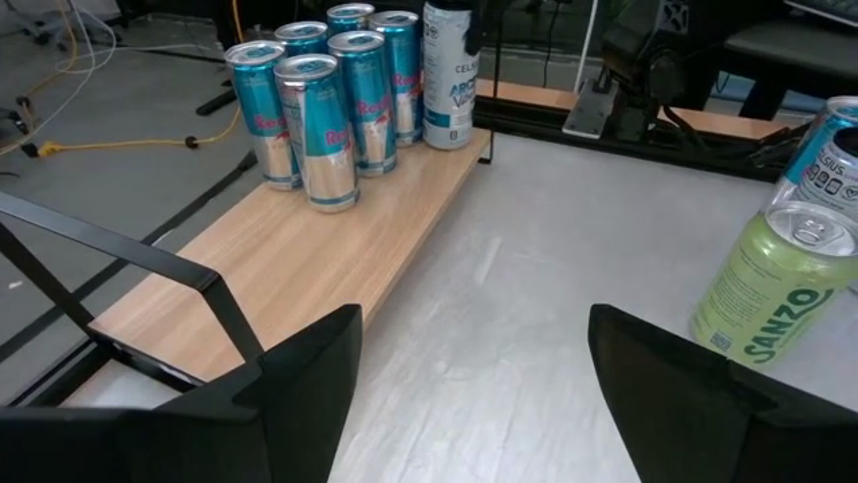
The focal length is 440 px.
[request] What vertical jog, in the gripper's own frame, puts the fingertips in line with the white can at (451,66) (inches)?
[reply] Shift 3.0 in up.
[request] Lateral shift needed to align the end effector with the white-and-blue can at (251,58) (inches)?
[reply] Around 6.5 in to the left.
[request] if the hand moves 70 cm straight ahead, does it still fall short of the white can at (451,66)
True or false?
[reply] False
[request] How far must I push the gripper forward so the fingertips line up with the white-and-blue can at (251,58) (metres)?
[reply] Approx. 0.297 m.
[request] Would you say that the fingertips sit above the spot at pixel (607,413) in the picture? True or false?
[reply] True.
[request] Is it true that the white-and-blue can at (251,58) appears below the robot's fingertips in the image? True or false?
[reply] False.
